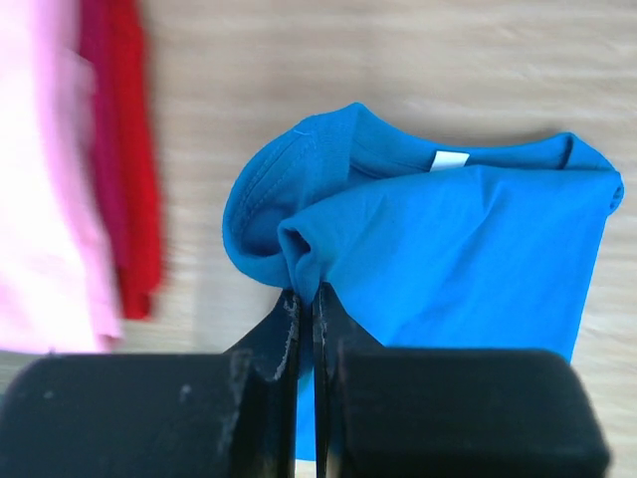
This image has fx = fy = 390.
Estimate the camera's range to pixel (225, 32).

Maybe 23.1 cm.

Report the depth value at pixel (570, 33).

It's 21.3 cm away.

Say whether pixel (127, 63) sits closer to the lens than pixel (384, 208) does.

No.

depth check: pixel (367, 179) vs pixel (150, 308), which is farther

Pixel (150, 308) is deeper.

For this image, determine the depth of pixel (422, 201).

Its depth is about 20.0 cm.

